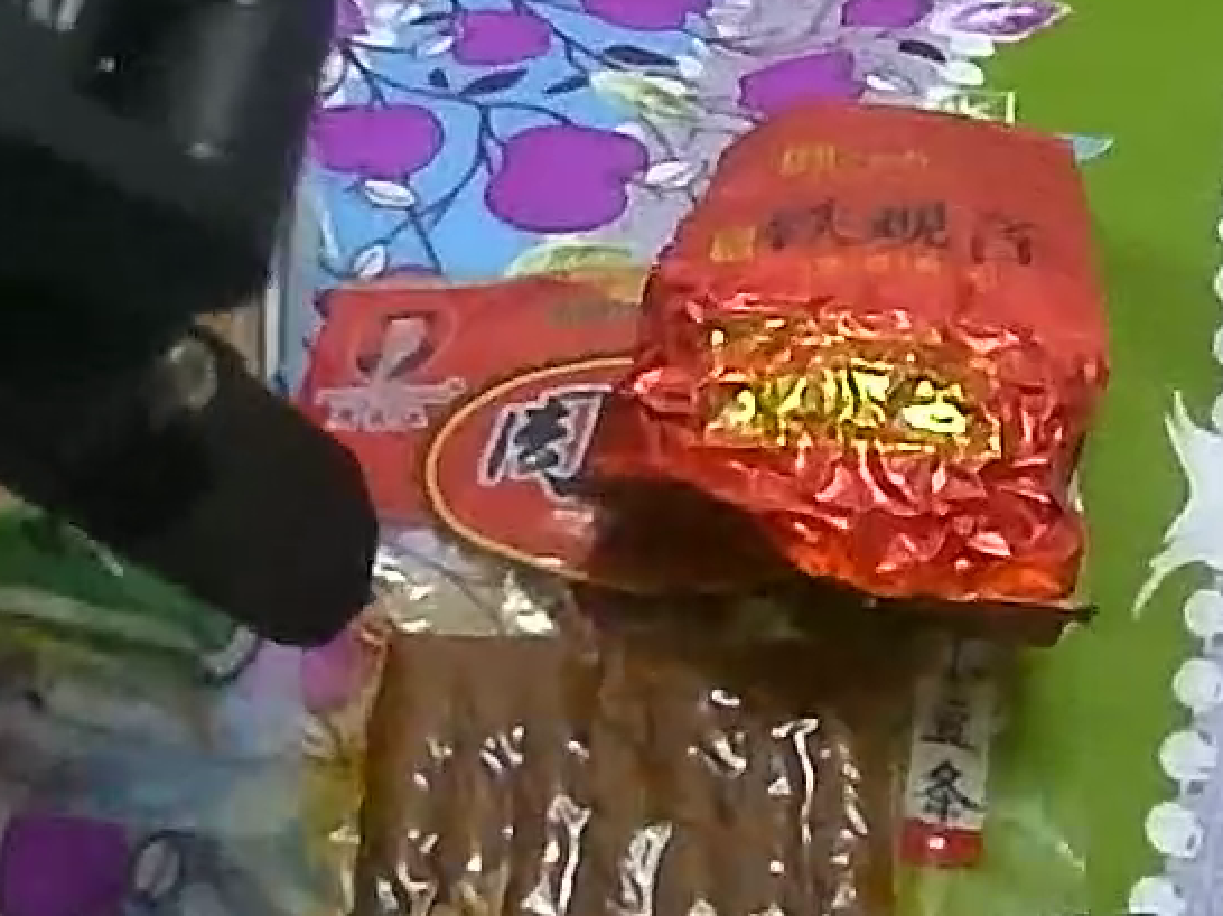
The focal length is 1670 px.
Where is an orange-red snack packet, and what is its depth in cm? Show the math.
Pixel: (867, 325)
Edge pixels: (646, 289), (1098, 398)
Size in the image = sqrt((1098 - 646)^2 + (398 - 289)^2) = 465 px
True size ≈ 5.2 cm
Depth = focal length * true size / size in the image = 1670 * 5.2 / 465 = 18.7 cm
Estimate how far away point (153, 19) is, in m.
0.070
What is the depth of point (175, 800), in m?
0.165
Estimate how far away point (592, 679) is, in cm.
17.2
